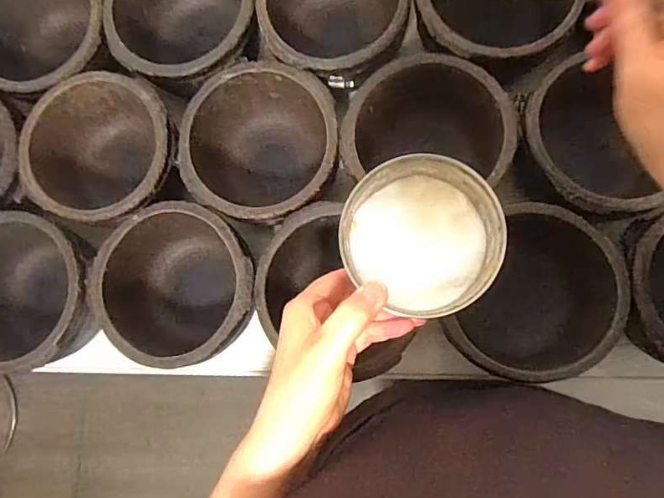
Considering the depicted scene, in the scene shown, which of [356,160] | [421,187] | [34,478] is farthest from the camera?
[34,478]

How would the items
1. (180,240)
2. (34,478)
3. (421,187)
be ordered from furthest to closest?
1. (34,478)
2. (180,240)
3. (421,187)

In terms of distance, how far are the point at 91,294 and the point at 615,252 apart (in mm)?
445

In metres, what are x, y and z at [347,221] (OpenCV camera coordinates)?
(0.010, -0.017, 0.313)

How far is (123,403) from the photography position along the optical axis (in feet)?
4.577

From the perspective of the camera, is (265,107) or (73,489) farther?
(73,489)

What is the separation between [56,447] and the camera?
136.4 centimetres

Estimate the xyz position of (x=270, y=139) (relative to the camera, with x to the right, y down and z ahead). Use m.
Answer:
(-0.065, -0.115, 0.509)

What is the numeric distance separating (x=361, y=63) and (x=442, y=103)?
82 millimetres

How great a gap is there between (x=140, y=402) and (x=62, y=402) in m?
0.229

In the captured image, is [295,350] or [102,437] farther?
[102,437]

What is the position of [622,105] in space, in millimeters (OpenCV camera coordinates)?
(193, -94, 322)

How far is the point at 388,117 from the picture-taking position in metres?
0.457

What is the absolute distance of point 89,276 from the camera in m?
0.432

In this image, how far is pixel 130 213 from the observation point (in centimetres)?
44.1

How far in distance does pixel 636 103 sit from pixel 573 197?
9.3 centimetres

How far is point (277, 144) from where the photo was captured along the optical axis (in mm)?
512

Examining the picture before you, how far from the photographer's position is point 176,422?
1.402 meters

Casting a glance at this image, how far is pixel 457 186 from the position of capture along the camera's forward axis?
0.325 meters

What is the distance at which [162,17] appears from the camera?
1.720ft

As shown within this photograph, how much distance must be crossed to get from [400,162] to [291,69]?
18.5 cm

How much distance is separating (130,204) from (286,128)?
0.177m

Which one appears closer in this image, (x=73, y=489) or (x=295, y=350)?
(x=295, y=350)
